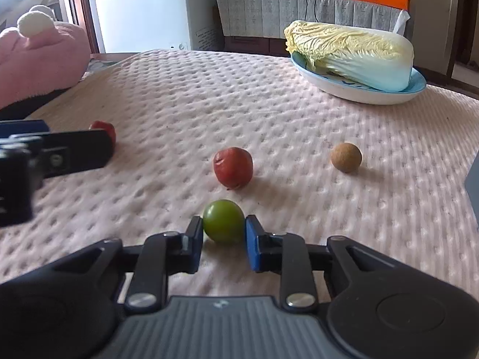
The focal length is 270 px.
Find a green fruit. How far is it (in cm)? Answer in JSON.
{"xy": [222, 215], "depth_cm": 14.0}
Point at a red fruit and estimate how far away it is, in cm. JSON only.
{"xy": [232, 163], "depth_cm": 19.3}
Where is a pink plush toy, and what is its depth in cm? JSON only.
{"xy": [40, 56], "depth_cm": 31.9}
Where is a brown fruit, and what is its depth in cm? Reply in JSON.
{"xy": [346, 156], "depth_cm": 20.1}
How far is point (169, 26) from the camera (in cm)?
162.9
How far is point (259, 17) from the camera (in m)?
1.56
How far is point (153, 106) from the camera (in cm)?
32.6
